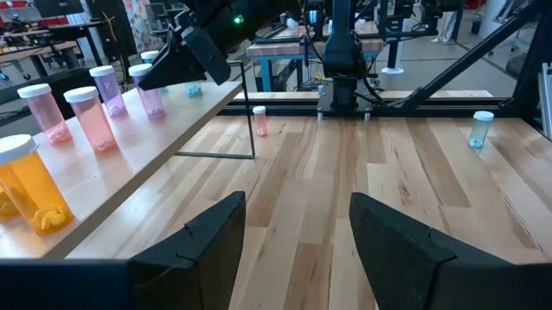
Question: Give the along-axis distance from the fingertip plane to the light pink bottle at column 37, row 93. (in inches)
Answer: 7 inches

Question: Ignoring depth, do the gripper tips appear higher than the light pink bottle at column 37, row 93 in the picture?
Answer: no

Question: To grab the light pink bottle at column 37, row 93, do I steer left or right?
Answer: left

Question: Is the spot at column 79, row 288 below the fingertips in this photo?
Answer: yes

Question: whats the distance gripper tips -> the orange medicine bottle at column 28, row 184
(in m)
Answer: 0.18 meters

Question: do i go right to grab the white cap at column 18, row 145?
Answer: no

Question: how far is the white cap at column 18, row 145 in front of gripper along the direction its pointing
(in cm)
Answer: 6 centimeters

